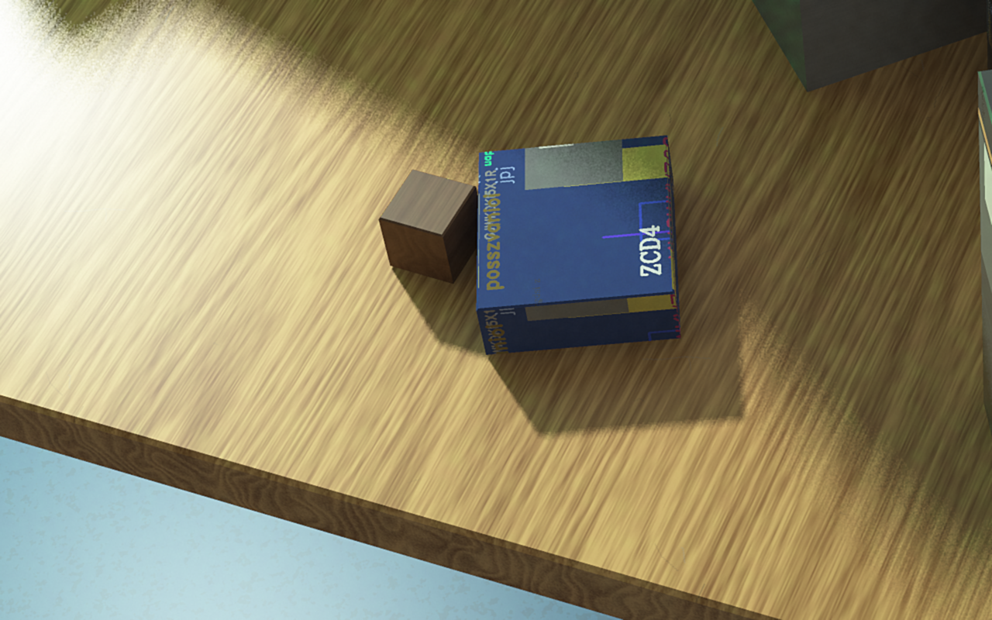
<question>So how far away from us is the box at pixel column 576, row 246 in this picture? Round it.</question>
<answer>111 cm</answer>
<question>From this vantage point, how far off is the surface at column 91, row 187? Round it.</question>
<answer>121 cm</answer>
<question>depth of the block at pixel column 431, row 225
Round it.</question>
<answer>113 cm</answer>
